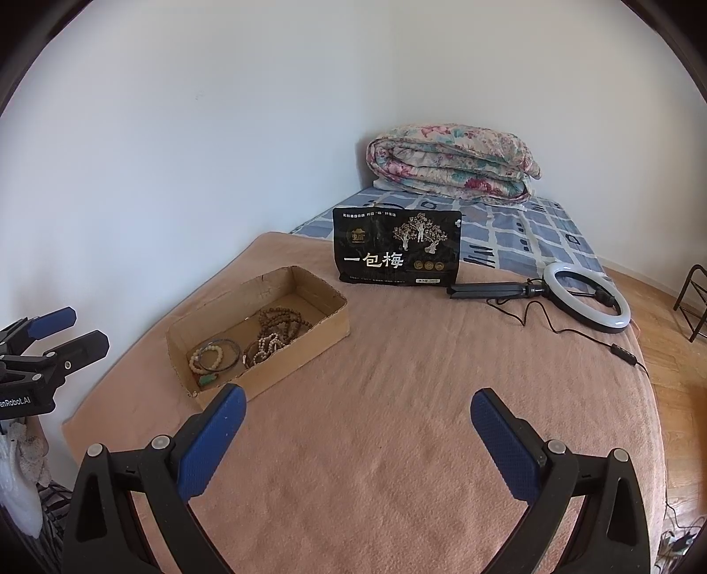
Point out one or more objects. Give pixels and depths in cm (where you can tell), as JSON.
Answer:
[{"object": "folded floral quilt", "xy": [456, 164], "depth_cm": 95.7}, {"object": "box", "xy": [309, 349], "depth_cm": 36.9}, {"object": "ring light", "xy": [587, 300]}, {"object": "black snack bag", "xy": [397, 246], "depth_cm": 49.1}]

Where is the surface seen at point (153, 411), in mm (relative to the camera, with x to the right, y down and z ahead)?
(-308, 160, 307)

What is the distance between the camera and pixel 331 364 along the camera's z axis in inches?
15.04

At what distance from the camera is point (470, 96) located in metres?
1.06

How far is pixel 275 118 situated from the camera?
62.2 centimetres

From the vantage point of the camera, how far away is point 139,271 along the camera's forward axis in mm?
422

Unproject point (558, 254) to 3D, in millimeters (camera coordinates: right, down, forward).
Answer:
(624, -161, 654)

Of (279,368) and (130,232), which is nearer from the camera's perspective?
(279,368)

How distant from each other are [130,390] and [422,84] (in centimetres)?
177.8

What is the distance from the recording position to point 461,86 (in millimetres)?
1043

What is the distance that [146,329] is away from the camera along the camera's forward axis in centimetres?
45.9

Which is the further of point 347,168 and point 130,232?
point 347,168

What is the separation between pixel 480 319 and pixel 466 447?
0.24m

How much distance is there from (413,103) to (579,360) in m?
1.53

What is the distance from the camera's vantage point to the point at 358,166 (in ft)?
3.67

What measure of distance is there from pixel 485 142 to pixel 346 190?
0.62 meters

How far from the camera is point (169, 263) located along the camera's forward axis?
19.10 inches

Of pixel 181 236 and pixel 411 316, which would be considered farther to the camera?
pixel 181 236
